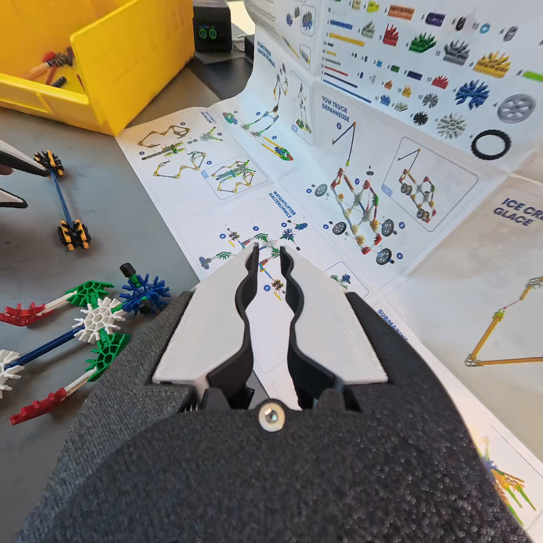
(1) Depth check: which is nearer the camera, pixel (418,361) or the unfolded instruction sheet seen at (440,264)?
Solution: Pixel (418,361).
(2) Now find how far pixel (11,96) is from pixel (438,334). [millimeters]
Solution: About 535mm.
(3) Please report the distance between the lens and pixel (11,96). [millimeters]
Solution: About 270mm.
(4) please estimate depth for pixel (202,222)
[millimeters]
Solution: About 259mm.
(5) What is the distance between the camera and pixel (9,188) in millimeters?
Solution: About 253mm.
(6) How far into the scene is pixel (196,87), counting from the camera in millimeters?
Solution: About 382mm.
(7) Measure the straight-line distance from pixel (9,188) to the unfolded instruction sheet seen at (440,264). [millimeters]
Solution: About 450mm.
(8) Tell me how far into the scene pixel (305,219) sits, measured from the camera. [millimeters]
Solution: About 272mm.
